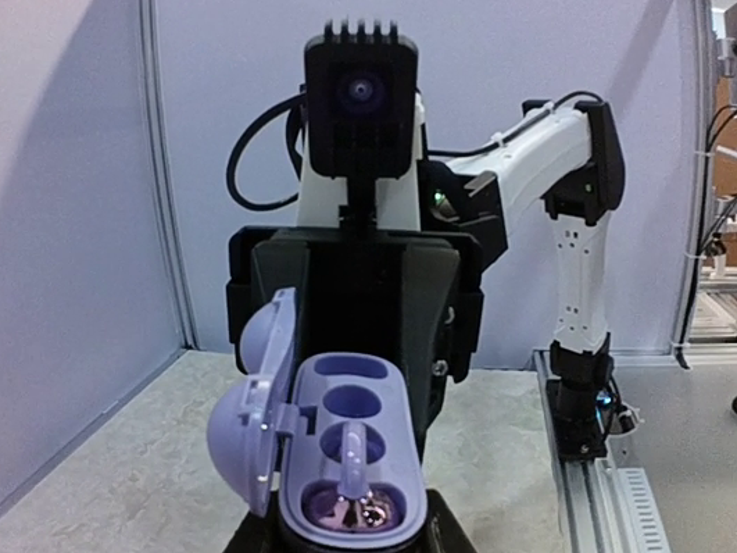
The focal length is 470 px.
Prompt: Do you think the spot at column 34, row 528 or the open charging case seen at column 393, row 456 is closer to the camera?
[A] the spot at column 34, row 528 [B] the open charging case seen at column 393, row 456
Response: [B] the open charging case seen at column 393, row 456

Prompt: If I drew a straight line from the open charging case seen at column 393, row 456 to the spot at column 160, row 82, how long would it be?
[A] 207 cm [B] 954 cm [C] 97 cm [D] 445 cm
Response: [C] 97 cm

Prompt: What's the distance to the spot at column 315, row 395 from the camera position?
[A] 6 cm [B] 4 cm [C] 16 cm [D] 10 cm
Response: [D] 10 cm

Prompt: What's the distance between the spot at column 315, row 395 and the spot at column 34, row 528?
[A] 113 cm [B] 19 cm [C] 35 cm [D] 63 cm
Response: [D] 63 cm

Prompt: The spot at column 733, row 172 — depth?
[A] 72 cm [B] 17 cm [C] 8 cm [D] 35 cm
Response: [A] 72 cm

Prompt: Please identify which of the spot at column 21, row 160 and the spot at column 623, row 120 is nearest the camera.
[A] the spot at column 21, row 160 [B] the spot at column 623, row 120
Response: [A] the spot at column 21, row 160

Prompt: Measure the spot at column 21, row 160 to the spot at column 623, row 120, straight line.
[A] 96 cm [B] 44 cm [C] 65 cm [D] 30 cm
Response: [A] 96 cm

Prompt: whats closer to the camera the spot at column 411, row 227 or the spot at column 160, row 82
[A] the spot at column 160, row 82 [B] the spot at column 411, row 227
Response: [B] the spot at column 411, row 227

